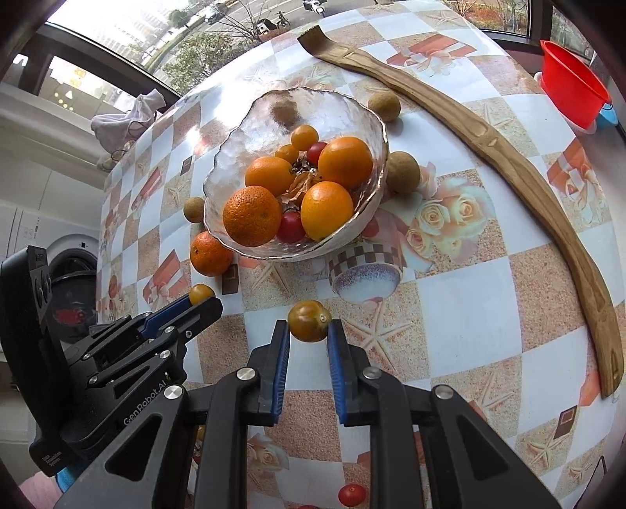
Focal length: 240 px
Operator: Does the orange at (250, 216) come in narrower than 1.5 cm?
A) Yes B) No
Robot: B
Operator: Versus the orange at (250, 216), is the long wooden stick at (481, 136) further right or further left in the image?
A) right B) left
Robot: A
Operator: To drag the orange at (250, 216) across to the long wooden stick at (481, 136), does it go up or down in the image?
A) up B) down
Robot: A
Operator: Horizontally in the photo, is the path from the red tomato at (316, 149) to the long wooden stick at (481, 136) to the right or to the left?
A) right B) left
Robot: A
